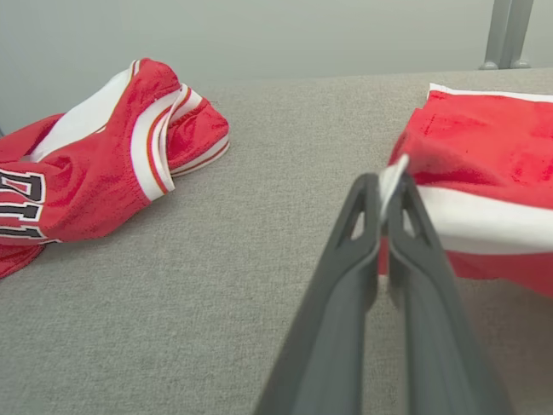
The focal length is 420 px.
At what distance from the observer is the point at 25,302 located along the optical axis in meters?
0.303

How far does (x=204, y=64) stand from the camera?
2.565 feet

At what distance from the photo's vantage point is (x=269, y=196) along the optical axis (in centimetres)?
32.5

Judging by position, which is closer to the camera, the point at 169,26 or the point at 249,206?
the point at 249,206

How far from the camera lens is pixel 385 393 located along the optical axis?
0.705ft

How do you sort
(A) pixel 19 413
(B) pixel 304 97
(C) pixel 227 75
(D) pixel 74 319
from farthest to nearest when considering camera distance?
(C) pixel 227 75 > (B) pixel 304 97 > (D) pixel 74 319 > (A) pixel 19 413

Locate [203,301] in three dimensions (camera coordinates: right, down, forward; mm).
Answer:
(-42, 56, 273)

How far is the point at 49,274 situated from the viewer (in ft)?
1.031

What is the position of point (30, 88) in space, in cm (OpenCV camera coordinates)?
(-44.8, -22.4, 85.1)

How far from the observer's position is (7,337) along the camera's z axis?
0.939ft

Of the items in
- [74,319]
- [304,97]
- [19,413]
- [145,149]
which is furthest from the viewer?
[304,97]

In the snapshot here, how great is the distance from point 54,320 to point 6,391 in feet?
0.136

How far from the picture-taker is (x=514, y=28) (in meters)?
0.665

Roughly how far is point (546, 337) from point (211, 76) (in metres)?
0.717

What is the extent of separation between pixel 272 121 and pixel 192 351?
0.224 m

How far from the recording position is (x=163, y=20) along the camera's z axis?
0.734m

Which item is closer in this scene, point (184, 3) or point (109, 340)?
point (109, 340)

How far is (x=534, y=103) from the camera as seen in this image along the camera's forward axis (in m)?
0.343

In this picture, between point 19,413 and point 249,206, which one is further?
point 249,206

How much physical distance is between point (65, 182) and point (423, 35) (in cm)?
62.7

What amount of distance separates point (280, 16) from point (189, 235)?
0.528 meters

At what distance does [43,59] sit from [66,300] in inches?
26.21

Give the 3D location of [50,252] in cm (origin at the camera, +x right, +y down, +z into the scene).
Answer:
(-15.3, 3.0, 32.9)
